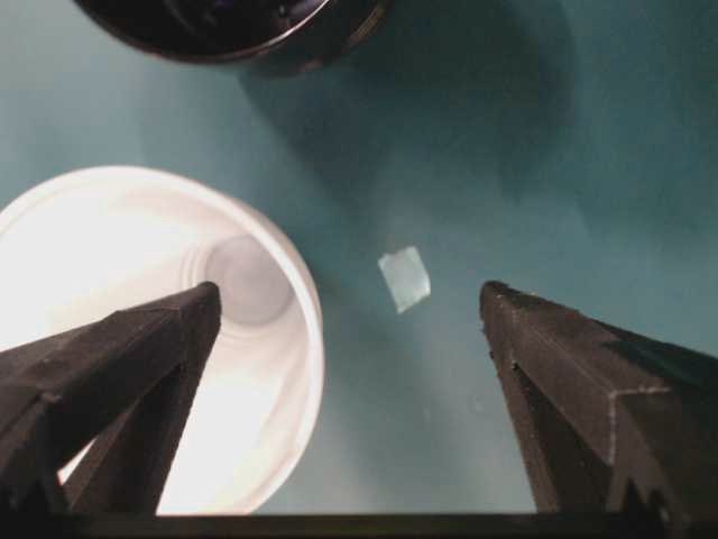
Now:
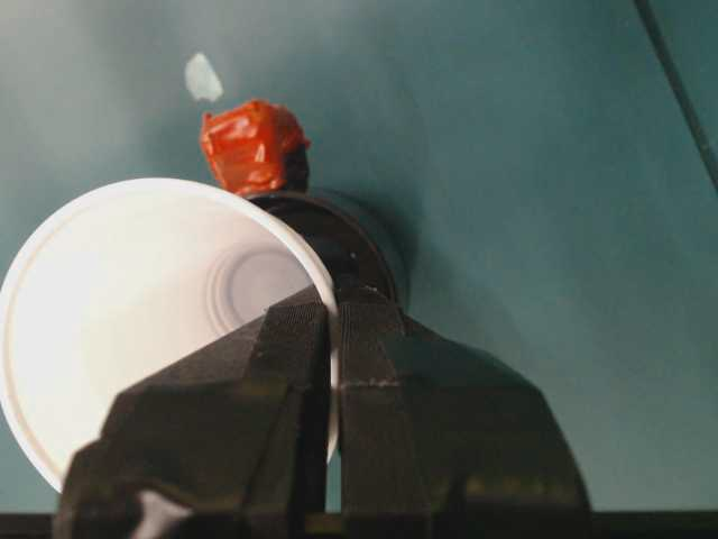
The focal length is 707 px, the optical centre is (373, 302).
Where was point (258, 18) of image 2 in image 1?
out of view
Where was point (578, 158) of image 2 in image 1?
out of view
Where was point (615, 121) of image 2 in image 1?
out of view
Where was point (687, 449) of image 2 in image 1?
out of view
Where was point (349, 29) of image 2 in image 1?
out of view
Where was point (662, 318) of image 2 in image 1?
out of view
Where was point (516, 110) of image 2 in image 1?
out of view
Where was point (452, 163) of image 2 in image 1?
out of view
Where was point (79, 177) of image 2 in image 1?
out of view
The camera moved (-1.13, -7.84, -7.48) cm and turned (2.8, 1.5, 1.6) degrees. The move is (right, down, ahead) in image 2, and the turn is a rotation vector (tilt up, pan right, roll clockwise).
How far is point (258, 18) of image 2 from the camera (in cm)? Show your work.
In image 1: out of view, so can't triangulate
Estimated depth: about 25.6 cm
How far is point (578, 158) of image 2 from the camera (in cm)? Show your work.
In image 1: out of view, so can't triangulate
Estimated depth: about 25.2 cm
